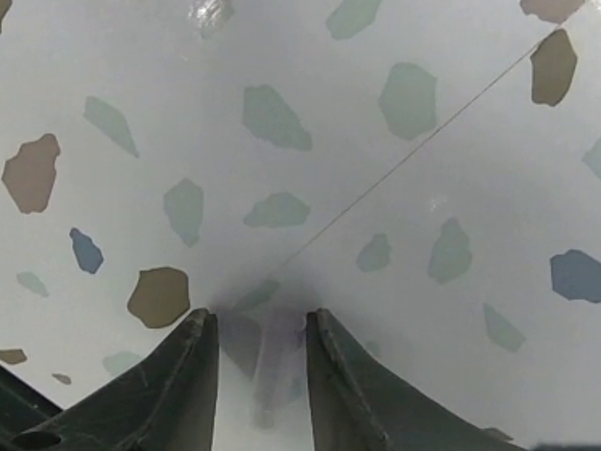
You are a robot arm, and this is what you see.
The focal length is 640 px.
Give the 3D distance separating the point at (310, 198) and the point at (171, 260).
3.6cm.
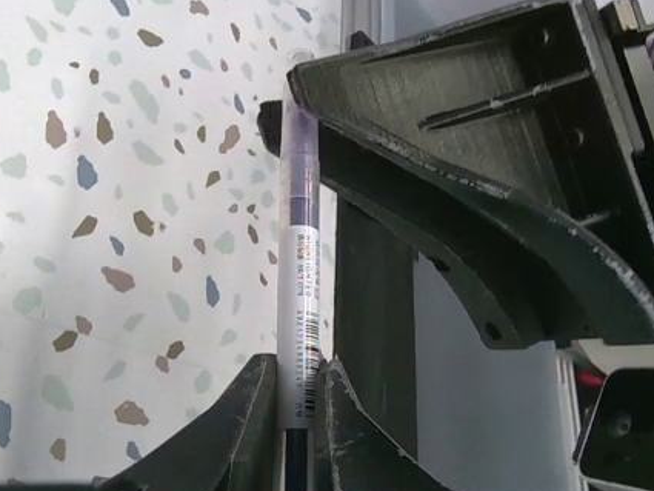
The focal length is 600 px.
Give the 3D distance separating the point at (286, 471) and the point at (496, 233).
10.0cm.
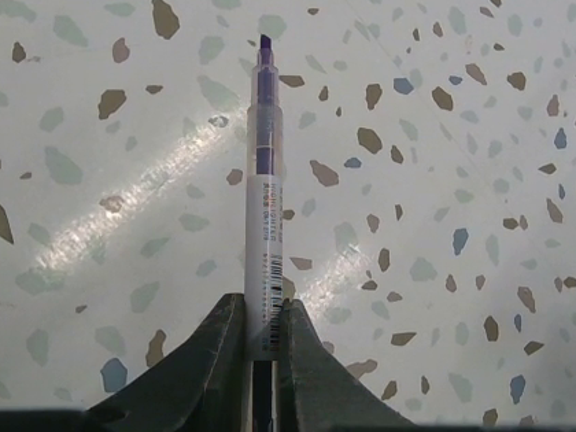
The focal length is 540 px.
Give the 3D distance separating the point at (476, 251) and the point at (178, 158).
20.2cm.
